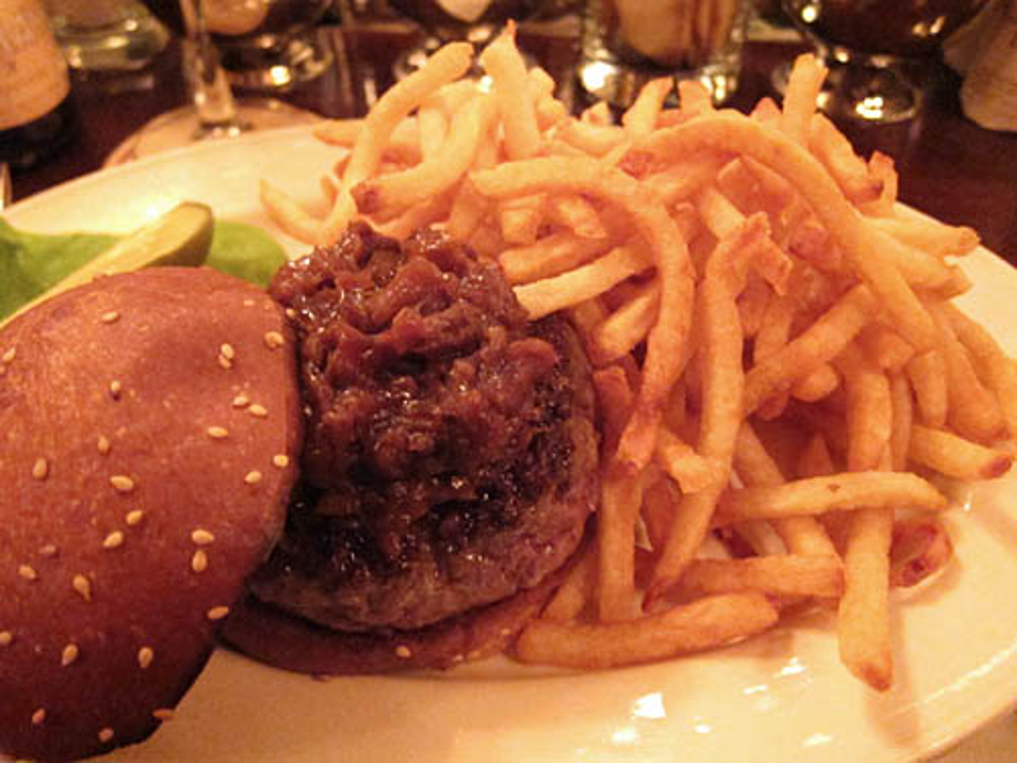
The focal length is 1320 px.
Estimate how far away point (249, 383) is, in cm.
29.0
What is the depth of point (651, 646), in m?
0.313
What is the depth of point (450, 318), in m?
0.309
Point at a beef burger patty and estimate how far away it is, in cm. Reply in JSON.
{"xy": [428, 440], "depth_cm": 30.0}
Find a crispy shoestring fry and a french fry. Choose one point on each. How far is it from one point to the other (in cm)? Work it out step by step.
Crispy shoestring fry: pixel (664, 259), depth ≈ 32.6 cm
French fry: pixel (712, 399), depth ≈ 32.3 cm
Gap across the image ≈ 3.6 cm
Depth gap = 32.6 - 32.3 = 0.3 cm
Distance = √(gap across the image² + depth gap²) = √(3.6² + 0.3²) = 3.6 cm
